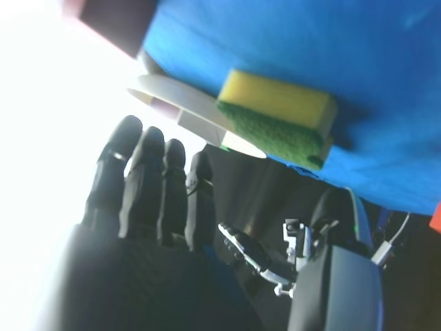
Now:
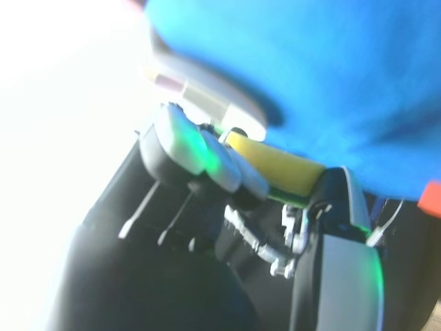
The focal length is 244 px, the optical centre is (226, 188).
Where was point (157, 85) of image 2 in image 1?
[153, 107]
